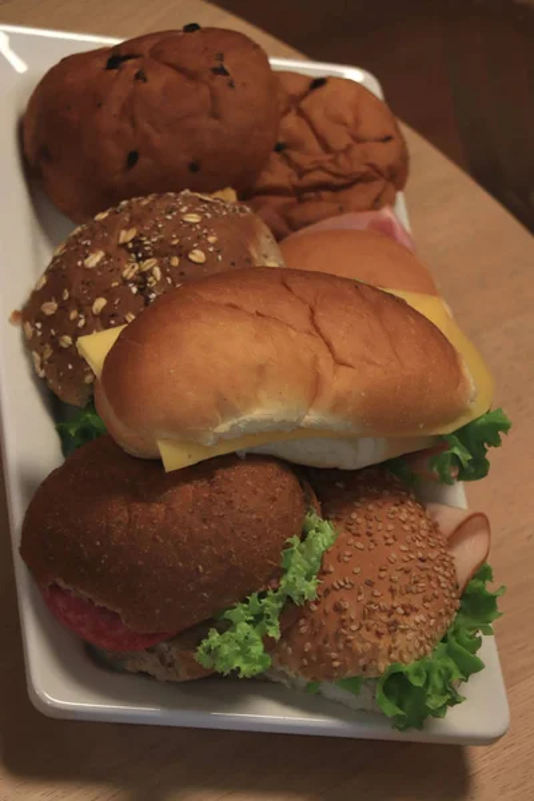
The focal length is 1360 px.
Estimate the camera's range to the spot at pixel (178,395).
(A) 7.9 inches
(B) 36.3 inches
(C) 3.7 inches
(D) 16.9 inches
D
Which of the curly lettuce at pixel (441,665) and the pink ham slice at pixel (365,223) is at the front, depth-wise?
(A) the pink ham slice
(B) the curly lettuce
B
How far back from the lens is the spot at pixel (470,544)?
(A) 12.9 inches
(B) 8.4 inches
(C) 5.5 inches
(D) 19.7 inches
D
Find the distance between the pink ham slice at pixel (365,223) and the curly lettuce at pixel (441,665).
(A) 1.8 inches
(B) 0.8 inches
(C) 8.3 inches
(D) 3.8 inches
C
what depth is the spot at pixel (303,104) at
(A) 49.4 inches
(B) 5.6 inches
(C) 23.9 inches
(D) 11.6 inches
C
How far into the scene is the spot at pixel (487,329), counting from the camera?
(A) 24.7 inches
(B) 91.2 inches
(C) 175.2 inches
(D) 47.5 inches
A
The spot at pixel (178,395) from the spot at pixel (487,329), distance?
(A) 9.4 inches
(B) 6.3 inches
A
Q: distance between the spot at pixel (470,544) and the spot at pixel (303,104)?
(A) 14.0 inches
(B) 8.7 inches
(C) 5.4 inches
B
